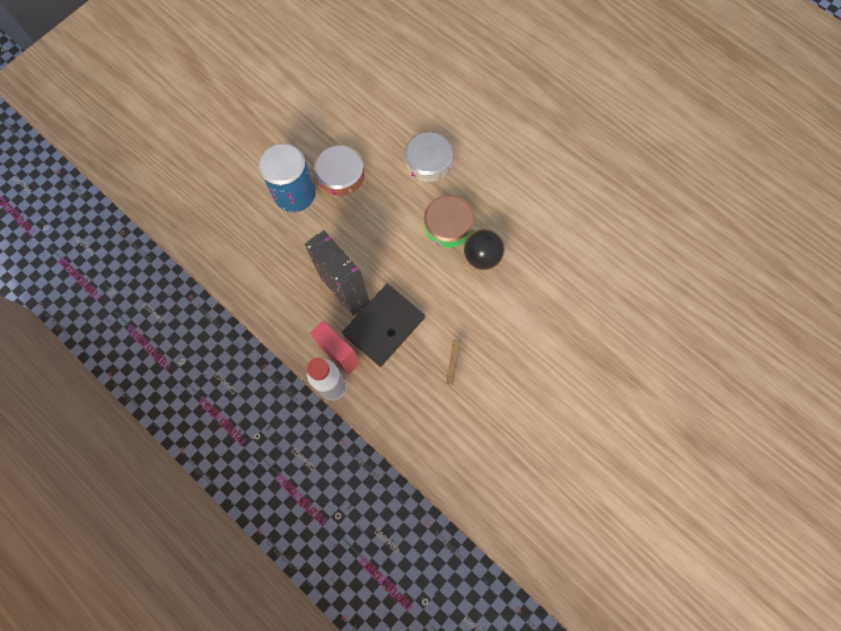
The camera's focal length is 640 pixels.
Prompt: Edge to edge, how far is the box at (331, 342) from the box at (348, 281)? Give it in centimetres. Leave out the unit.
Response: 4.7

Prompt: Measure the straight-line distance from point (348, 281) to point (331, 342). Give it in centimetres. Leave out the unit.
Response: 9.6

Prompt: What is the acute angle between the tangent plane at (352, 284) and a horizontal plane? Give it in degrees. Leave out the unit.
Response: 89

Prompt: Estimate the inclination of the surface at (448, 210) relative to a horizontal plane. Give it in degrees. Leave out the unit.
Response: 0

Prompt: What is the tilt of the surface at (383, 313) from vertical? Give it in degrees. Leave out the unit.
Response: 90

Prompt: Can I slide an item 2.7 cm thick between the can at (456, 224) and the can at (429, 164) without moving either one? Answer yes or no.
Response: yes

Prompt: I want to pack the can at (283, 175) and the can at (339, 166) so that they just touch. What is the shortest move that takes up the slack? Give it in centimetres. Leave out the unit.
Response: 0.8

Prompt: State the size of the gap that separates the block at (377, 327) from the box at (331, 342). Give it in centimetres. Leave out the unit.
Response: 1.3

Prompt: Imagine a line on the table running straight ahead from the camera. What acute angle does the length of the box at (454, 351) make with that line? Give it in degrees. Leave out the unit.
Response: 13

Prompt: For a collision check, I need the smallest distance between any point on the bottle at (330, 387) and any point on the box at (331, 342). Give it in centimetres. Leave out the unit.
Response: 0.7

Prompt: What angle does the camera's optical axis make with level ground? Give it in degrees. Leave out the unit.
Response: 73

